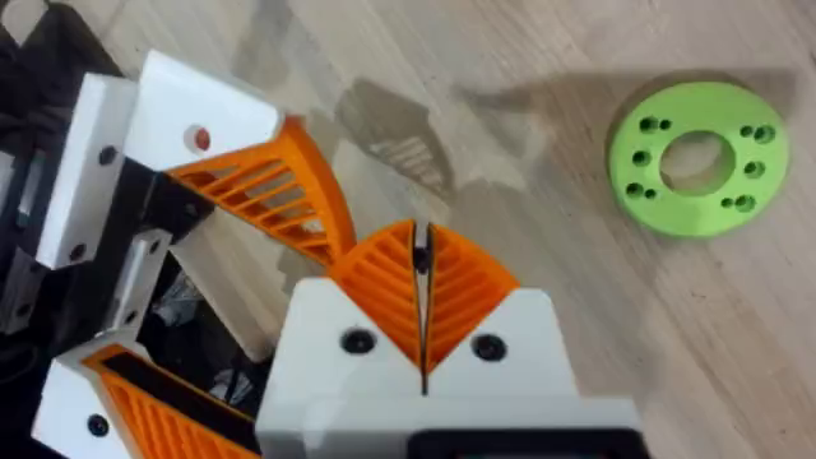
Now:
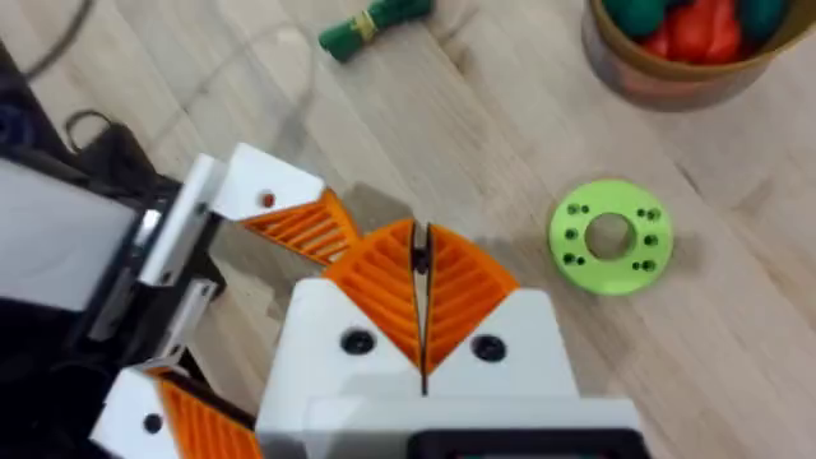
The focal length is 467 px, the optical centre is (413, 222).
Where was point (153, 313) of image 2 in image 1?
[81, 286]
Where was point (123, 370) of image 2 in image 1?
[54, 361]
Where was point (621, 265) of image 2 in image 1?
[706, 201]
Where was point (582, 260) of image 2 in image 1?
[652, 193]
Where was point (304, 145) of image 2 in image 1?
[288, 31]
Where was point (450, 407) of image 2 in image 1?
on the gripper
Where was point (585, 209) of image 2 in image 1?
[666, 125]
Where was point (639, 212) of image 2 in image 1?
[743, 130]
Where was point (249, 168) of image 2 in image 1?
[168, 92]
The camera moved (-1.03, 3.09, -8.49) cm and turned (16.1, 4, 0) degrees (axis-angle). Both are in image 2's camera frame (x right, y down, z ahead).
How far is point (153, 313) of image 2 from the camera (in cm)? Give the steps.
Same point in image 1: (81, 286)
Lens distortion: small
Corrected for the turn = (81, 286) rotated by (-16.1, -4, 0) degrees = (-3, 437)
Disparity in x = -3 − 153 = -156 px
Pixels from centre = -3 − 413 = -416 px
Depth = (focal length × move right − pixels from centre × move ahead) / disparity = (467 × (-1.03) − (-416) × (-8.49)) / (-156) = (-481.01 − 3531.84) / (-156) = -4012.85 / (-156) = 25.7 cm
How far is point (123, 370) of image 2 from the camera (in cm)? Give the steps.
Same point in image 1: (54, 361)
Lens distortion: small
Corrected for the turn = (54, 361) rotated by (-16.1, -4, 0) degrees = (-60, 537)
Disparity in x = -60 − 123 = -183 px
Pixels from centre = -60 − 413 = -473 px
Depth = (focal length × move right − pixels from centre × move ahead) / disparity = (467 × (-1.03) − (-473) × (-8.49)) / (-183) = (-481.01 − 4015.77) / (-183) = -4496.78 / (-183) = 24.6 cm
